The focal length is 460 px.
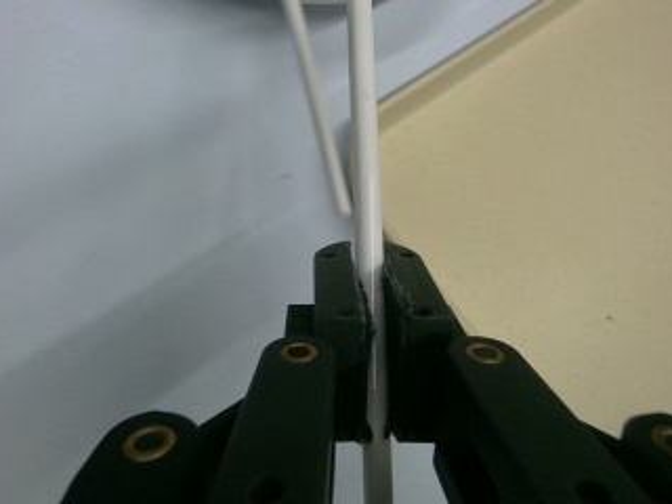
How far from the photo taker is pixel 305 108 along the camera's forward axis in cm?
19.4

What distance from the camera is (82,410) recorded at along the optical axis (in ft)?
0.478

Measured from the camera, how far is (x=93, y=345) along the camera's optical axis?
15.2 centimetres

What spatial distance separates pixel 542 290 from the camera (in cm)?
19.3

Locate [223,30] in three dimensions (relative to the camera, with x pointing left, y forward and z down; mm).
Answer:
(49, 195, -96)

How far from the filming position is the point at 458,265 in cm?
18.6

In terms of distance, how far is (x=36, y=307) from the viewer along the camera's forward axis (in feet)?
0.494

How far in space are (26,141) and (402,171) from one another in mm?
145

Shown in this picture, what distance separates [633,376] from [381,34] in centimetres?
18.7

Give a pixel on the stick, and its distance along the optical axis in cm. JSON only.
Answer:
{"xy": [364, 190], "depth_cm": 9.5}

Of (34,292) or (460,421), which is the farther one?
(34,292)

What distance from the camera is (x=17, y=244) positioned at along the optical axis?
0.507 feet

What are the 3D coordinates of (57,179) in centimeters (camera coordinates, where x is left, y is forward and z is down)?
(10.2, 16.3, -2.7)

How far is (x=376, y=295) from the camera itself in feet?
0.296

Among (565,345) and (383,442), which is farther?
(565,345)

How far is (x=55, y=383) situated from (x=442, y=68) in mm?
193

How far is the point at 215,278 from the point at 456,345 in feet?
0.378

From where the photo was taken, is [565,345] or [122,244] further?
[565,345]
